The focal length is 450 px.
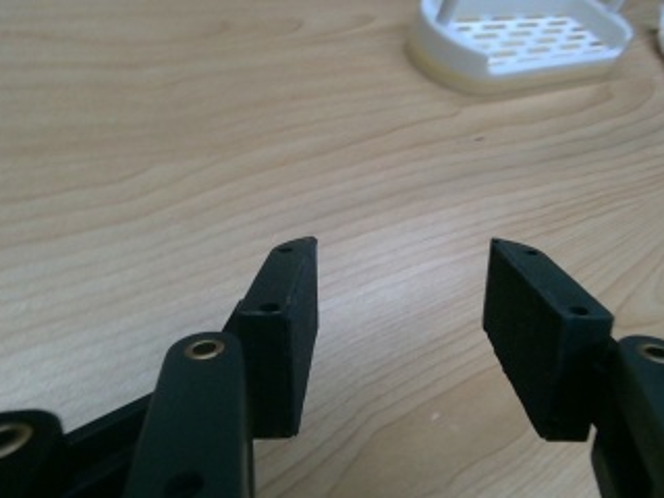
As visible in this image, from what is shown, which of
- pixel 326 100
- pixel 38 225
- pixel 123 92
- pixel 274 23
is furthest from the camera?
pixel 274 23

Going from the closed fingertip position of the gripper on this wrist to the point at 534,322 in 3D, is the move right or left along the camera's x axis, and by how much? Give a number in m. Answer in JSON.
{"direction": "right", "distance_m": 0.020}

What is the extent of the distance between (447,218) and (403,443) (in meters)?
0.094

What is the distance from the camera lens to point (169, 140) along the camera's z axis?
7.30 inches

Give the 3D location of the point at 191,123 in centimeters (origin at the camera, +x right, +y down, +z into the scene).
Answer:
(-5.9, -5.3, 19.4)

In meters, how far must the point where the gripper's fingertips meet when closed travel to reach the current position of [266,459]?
0.061

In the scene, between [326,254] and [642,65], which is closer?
[326,254]

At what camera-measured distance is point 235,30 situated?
0.242m

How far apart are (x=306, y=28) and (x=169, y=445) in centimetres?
25.2

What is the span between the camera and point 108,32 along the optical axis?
0.220m

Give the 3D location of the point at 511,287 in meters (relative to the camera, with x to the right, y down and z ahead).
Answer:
(0.036, 0.008, 0.088)

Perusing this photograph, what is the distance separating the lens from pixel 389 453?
0.426 ft

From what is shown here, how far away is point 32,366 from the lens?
127 mm

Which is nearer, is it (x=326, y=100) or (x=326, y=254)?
(x=326, y=254)

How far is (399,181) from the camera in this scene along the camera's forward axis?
0.643 feet

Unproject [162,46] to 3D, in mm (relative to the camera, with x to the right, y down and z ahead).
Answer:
(-81, -98, 221)

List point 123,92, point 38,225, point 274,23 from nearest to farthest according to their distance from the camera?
point 38,225, point 123,92, point 274,23

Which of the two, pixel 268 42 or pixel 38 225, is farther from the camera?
pixel 268 42

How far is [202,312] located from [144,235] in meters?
0.036

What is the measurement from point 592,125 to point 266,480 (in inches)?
10.12

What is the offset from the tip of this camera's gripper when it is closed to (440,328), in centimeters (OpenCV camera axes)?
(2.2, 2.1, 4.4)

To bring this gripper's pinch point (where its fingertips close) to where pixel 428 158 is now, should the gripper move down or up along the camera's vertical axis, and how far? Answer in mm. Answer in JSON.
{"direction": "up", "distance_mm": 50}

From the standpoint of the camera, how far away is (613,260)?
0.192 meters

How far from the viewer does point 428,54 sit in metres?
0.244

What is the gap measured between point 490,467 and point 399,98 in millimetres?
177

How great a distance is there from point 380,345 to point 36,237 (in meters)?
0.117

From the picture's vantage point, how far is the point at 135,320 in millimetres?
140
